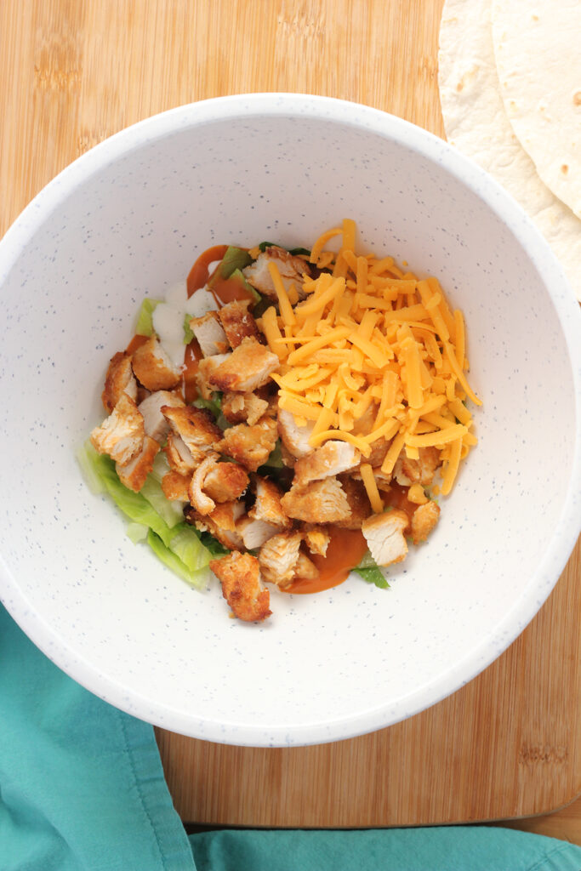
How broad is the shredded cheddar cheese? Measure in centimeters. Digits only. 7.9
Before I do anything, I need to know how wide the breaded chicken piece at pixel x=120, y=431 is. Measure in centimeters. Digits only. 2.6
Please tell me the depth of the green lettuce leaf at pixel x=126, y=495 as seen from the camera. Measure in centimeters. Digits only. 48.9
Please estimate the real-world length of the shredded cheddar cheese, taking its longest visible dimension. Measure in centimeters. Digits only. 11.2
